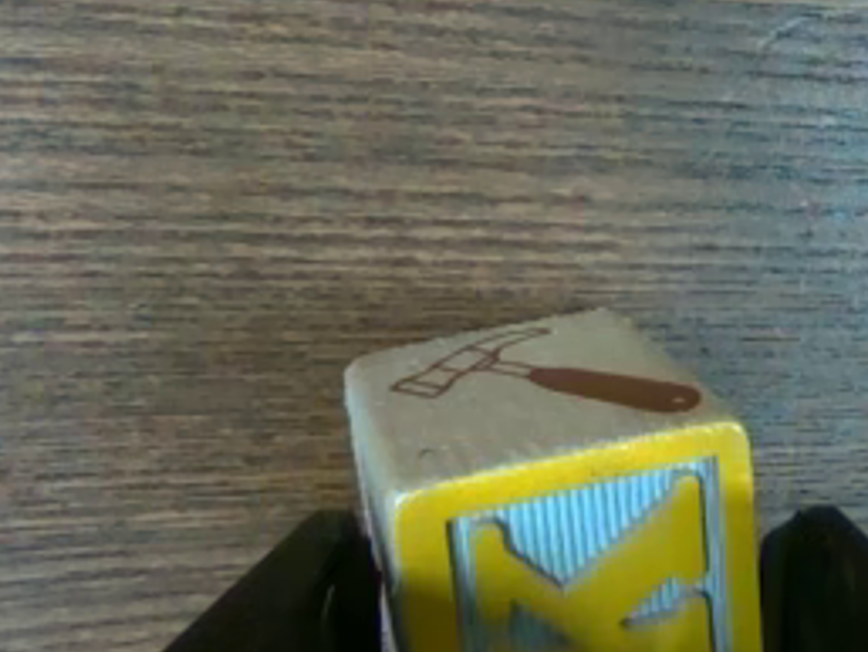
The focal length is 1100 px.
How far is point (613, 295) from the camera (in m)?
0.118
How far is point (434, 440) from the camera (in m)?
0.088
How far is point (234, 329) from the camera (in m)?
0.106
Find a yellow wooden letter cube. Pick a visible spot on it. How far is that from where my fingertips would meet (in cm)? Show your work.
Where the fingertips would meet: pixel (578, 571), depth ≈ 9.5 cm
Yellow wooden letter cube: pixel (552, 450), depth ≈ 8.4 cm
Ahead = object depth - fingertip depth = 8.4 - 9.5 = -1.1 cm
Right of the fingertips ≈ -0.2 cm
Down from the fingertips ≈ -1.3 cm
Straight-line distance = √(ahead² + right² + down²) = √((-1.1)² + (-0.2)² + (-1.3)²) = 1.7 cm
